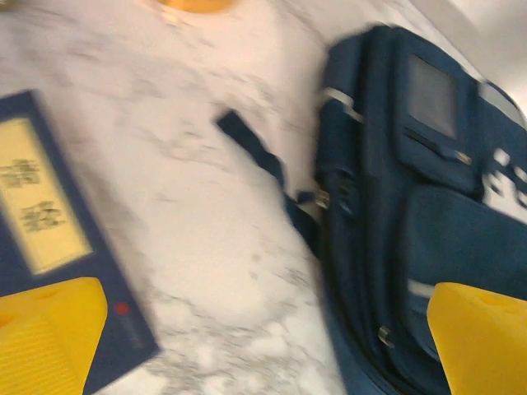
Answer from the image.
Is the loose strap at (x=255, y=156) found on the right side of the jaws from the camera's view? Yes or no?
no

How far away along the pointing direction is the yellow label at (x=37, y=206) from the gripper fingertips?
3.7 inches

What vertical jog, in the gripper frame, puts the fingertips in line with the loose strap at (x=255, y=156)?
1.6 inches down

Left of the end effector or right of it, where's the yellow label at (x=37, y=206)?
left

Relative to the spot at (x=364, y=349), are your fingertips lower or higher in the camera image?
higher

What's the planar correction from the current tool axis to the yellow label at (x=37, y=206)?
5.5 inches left, 1.1 inches down

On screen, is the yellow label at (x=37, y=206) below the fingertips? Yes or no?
no

